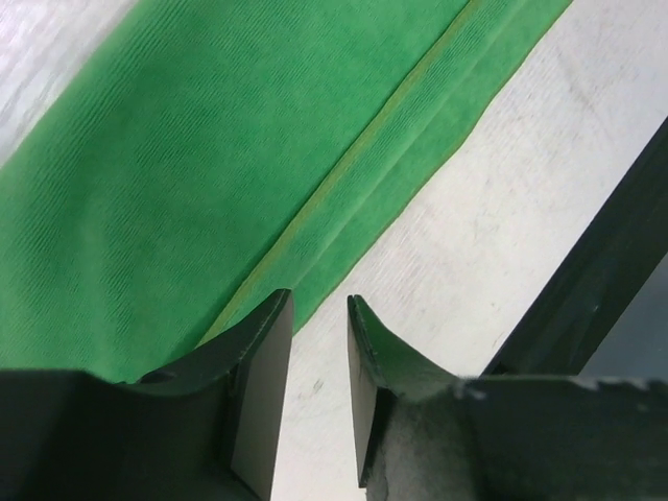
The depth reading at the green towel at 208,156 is 17.2 cm.
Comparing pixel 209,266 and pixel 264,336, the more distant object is pixel 209,266.
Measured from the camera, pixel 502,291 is 30.1 cm away.
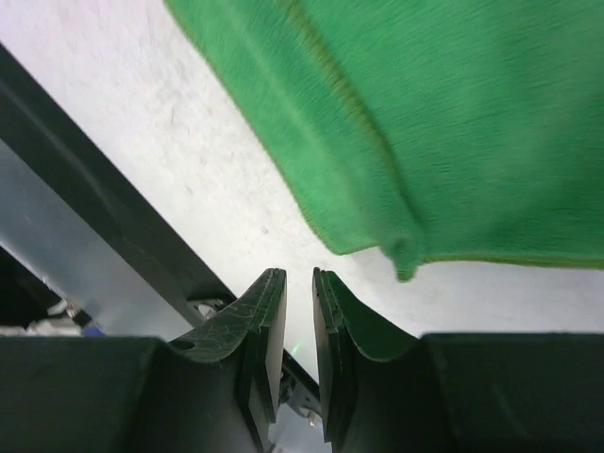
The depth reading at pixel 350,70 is 12.9 cm.
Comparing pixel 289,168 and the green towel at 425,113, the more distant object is pixel 289,168.
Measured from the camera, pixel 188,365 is 4.0 cm away.
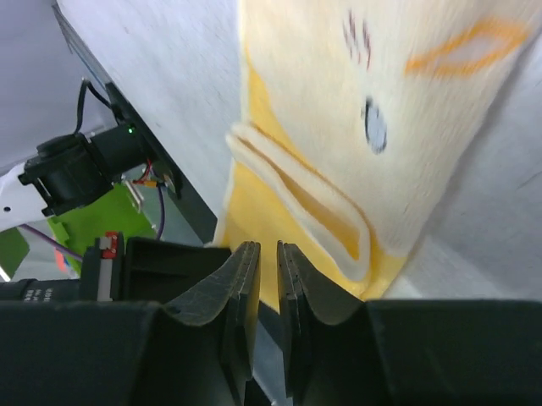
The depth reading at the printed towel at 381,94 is 11.7 cm.
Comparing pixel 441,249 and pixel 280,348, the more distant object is pixel 280,348.
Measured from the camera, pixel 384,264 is 16.3 cm away.
